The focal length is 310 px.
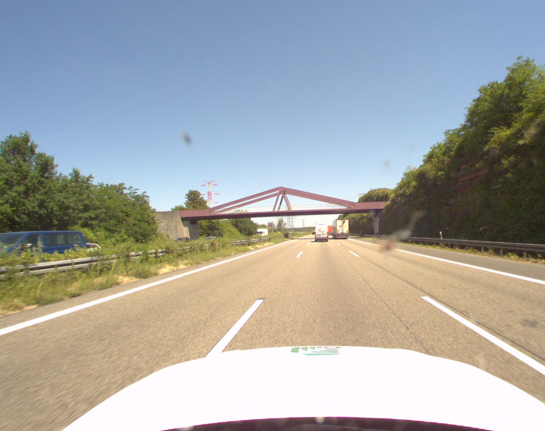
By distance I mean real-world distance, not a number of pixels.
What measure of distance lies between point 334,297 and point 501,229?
1865 centimetres

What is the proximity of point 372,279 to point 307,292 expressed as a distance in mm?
2873

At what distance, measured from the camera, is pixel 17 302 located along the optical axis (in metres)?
7.48

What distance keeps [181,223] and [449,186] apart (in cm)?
5611

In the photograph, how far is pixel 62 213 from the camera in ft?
129

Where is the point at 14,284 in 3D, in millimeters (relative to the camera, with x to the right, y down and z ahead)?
(-6232, 1706, 8416)

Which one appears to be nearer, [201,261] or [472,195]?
[201,261]

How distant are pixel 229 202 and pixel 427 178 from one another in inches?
1702

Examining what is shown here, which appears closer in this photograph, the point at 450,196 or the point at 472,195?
the point at 472,195

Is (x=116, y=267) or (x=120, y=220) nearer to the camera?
(x=116, y=267)

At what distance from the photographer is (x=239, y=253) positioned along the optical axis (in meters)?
24.3

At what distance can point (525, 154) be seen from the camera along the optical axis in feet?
60.7

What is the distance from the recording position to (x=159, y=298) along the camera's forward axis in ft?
25.7

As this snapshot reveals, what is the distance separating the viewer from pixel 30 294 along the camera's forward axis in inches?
319

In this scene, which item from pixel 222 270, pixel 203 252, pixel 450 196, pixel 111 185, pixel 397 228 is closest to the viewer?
pixel 222 270

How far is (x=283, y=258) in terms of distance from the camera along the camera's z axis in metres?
18.6

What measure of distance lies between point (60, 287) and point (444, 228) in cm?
2968

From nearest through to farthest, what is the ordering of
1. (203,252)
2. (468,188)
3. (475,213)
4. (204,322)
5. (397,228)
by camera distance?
1. (204,322)
2. (203,252)
3. (475,213)
4. (468,188)
5. (397,228)

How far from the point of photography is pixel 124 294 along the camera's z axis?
334 inches

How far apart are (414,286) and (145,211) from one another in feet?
191

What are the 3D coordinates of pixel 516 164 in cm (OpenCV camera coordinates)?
(1672, -347, 1927)

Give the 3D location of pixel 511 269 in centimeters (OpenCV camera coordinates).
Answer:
(887, 194, 1030)

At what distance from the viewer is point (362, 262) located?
47.2ft
